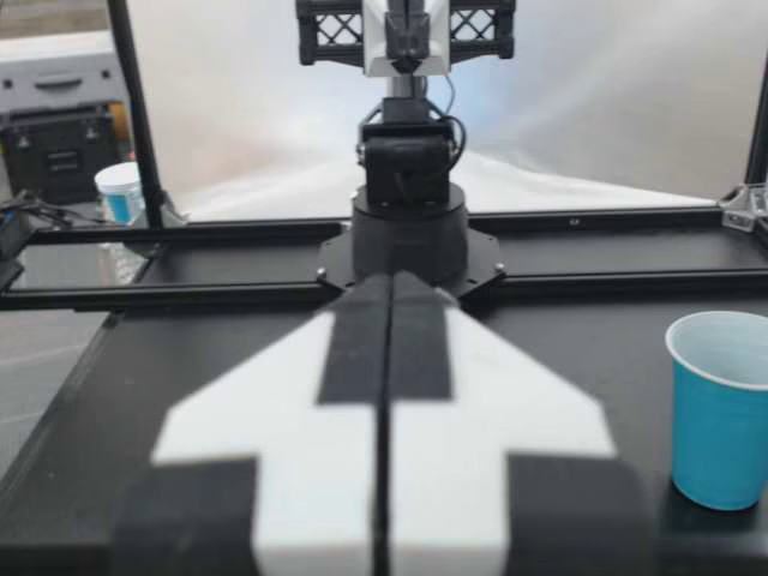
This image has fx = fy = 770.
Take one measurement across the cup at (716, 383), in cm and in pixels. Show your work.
Real size ≈ 13.9 cm
Opposite edges: (716, 311), (716, 509)
Size in pixels = 509 − 311 = 198 px
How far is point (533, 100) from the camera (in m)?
1.003
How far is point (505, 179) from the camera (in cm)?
105.0
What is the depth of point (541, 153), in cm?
103.7
